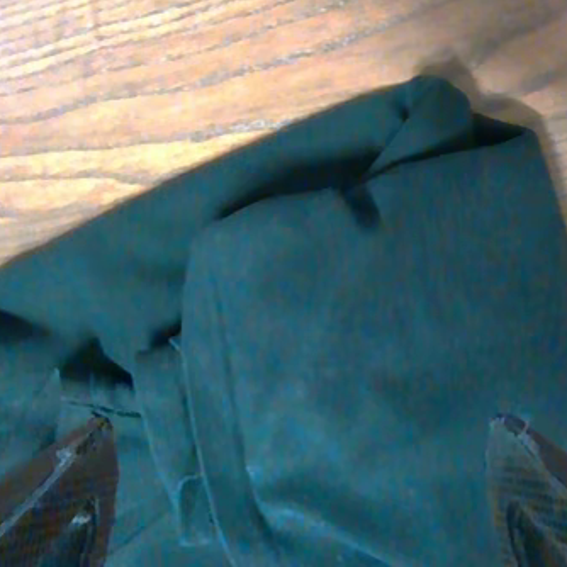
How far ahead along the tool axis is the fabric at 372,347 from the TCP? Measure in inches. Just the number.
5.2

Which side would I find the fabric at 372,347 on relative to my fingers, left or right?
right

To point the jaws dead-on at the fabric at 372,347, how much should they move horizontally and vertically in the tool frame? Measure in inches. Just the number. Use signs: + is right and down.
(1.2, 2.5)

